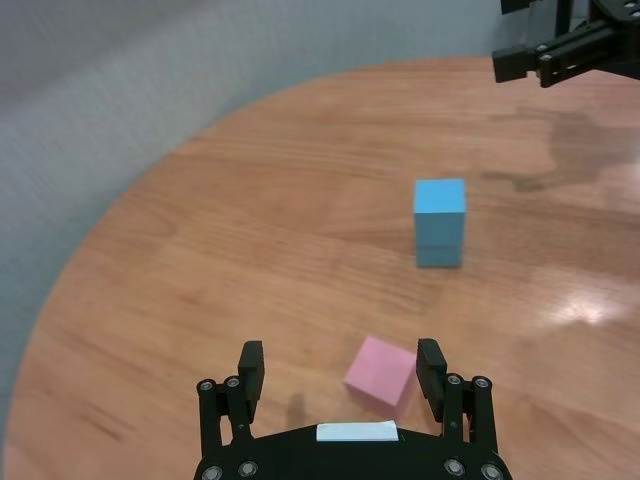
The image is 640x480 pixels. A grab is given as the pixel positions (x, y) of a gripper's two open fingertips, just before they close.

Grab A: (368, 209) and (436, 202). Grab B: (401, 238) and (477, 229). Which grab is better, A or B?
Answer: B

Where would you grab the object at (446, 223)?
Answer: [[399, 229], [479, 228]]

